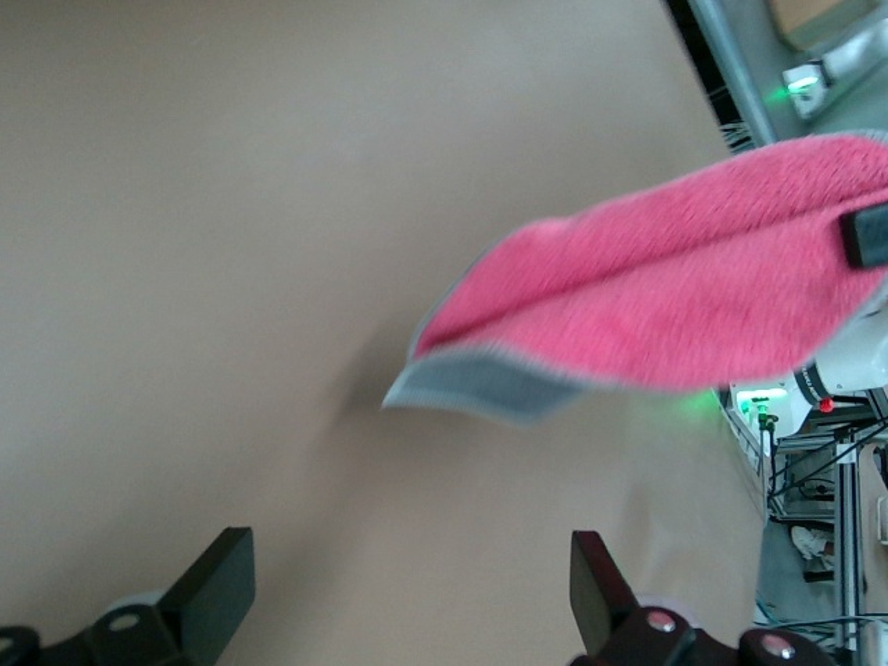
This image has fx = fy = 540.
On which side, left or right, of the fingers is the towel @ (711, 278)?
Right.
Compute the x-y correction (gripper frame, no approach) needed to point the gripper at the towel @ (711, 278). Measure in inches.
Right 4.8 in; up 3.2 in.
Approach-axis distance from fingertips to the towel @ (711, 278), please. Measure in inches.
2.8 in.
